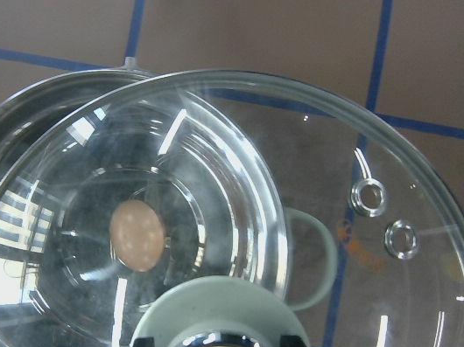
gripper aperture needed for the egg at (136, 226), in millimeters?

39 mm

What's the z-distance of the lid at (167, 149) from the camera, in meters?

0.252 m

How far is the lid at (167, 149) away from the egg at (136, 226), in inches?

2.5 in

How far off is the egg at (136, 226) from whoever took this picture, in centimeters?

28.4 cm

